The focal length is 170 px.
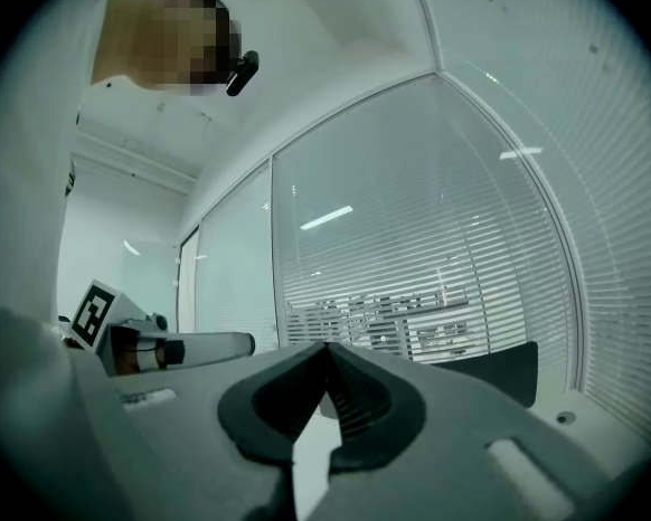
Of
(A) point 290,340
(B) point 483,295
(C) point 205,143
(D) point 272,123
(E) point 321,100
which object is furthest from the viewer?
(C) point 205,143

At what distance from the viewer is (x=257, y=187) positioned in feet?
3.902

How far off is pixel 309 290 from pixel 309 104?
141.1 cm

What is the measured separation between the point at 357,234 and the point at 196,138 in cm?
275.1

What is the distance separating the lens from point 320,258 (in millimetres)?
772

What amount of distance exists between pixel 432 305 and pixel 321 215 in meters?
0.616

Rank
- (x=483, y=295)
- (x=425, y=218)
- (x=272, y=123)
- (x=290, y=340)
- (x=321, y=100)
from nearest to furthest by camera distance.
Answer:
(x=483, y=295)
(x=425, y=218)
(x=290, y=340)
(x=321, y=100)
(x=272, y=123)

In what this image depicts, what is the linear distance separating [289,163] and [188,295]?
190.8 cm

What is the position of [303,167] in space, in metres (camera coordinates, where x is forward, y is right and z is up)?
(0.947, -0.135, 0.571)

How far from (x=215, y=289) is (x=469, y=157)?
1.814 meters

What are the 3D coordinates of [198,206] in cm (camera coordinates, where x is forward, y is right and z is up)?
(188.1, -169.1, 71.4)

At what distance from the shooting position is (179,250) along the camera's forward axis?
2.216 meters

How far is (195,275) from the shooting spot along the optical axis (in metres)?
1.572

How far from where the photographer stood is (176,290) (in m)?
2.040

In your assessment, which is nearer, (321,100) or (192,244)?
(321,100)

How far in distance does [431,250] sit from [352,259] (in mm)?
302

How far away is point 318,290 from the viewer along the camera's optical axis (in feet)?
2.460

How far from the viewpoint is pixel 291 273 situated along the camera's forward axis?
84.9 centimetres

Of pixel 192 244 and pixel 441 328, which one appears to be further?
pixel 192 244

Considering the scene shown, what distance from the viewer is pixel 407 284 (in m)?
0.560

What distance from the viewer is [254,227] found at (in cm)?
110.0

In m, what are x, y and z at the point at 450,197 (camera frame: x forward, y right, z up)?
(0.516, 0.461, 0.232)

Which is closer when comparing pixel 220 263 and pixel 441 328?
pixel 441 328
